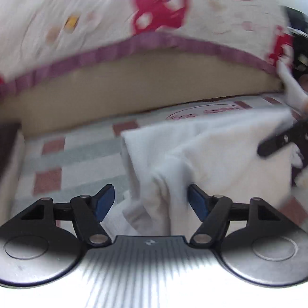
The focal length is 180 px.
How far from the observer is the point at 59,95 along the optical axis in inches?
17.18

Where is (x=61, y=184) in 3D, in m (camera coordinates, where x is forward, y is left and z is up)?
(0.305, 0.178, -0.059)

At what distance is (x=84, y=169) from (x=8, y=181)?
18.2 cm

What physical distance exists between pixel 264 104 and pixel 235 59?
8.67 inches

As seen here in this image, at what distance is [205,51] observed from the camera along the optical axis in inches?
18.70

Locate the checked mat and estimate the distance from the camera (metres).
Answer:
[81,151], 0.379 metres

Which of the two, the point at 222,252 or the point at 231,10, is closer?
the point at 222,252

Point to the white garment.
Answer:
(206, 151)

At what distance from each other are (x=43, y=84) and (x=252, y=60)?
0.708 metres

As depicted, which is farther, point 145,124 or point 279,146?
point 145,124

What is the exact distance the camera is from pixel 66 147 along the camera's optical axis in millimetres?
393

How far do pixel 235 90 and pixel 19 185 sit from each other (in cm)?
75.6

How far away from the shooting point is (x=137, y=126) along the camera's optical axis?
1.499 ft

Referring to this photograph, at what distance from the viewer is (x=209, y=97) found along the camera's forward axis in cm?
59.6

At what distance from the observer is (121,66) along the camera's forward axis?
445mm

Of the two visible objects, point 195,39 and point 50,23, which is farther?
point 195,39

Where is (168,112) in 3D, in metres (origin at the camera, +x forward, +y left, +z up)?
(0.513, -0.044, 0.122)

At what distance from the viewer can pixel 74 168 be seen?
1.108 ft

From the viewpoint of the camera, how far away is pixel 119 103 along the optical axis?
0.513 m
